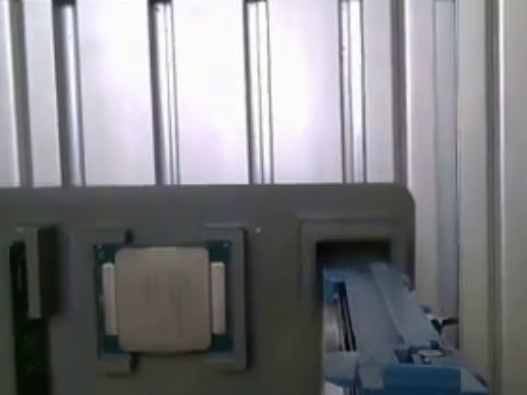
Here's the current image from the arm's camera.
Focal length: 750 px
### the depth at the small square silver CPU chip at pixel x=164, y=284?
approx. 29.5 cm

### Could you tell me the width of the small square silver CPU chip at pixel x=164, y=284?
approx. 3.7 cm

